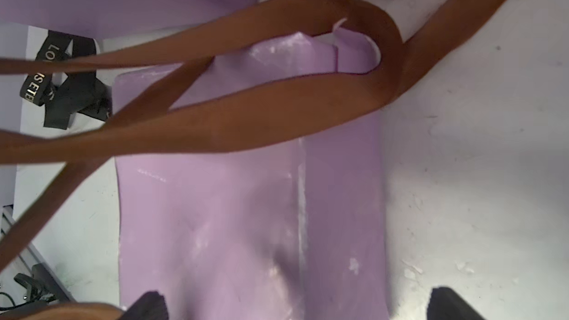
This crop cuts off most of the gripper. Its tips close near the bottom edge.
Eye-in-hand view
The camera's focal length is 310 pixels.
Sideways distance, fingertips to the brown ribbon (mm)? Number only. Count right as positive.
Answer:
-4
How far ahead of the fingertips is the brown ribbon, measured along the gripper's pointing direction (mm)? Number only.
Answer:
26
